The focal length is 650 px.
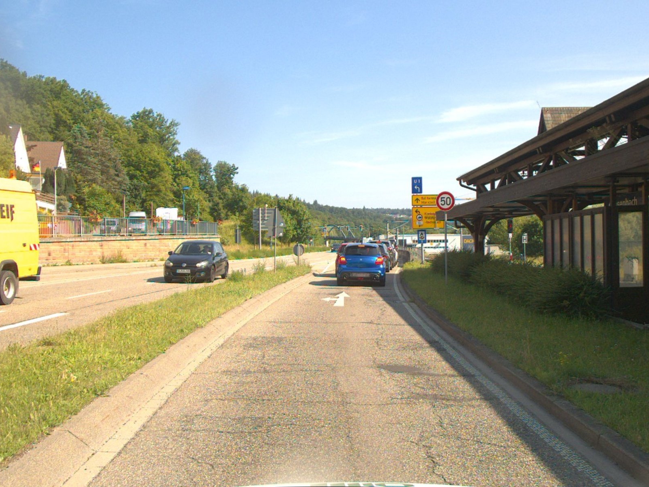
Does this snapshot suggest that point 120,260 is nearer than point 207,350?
No

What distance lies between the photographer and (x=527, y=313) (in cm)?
1199

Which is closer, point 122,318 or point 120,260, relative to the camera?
point 122,318

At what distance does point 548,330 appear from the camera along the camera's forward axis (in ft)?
32.3

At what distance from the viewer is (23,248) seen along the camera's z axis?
15.5 metres

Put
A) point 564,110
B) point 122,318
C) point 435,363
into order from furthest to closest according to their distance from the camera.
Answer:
point 564,110, point 122,318, point 435,363

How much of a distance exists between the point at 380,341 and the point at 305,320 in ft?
8.77

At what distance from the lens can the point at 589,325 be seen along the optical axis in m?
10.5

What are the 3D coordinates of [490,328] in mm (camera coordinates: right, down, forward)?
(2493, 1227, 9851)

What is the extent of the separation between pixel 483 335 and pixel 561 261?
519 centimetres

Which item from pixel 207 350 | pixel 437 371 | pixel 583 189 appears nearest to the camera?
pixel 437 371

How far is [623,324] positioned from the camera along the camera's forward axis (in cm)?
1115

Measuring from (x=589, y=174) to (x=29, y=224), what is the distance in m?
12.7

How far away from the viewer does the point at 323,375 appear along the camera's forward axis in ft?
23.6

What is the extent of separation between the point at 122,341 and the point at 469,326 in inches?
217

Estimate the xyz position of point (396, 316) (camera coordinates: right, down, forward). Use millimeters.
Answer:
(1450, 1402, 13172)

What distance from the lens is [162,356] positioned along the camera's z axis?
744 centimetres

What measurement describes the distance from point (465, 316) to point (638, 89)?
19.9 feet

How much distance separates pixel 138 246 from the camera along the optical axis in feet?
129

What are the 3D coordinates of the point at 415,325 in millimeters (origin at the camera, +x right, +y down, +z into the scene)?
(1633, 1403, 11766)

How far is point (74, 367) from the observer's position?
20.2 feet

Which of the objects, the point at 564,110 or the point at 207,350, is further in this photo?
the point at 564,110

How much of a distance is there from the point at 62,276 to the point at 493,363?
774 inches
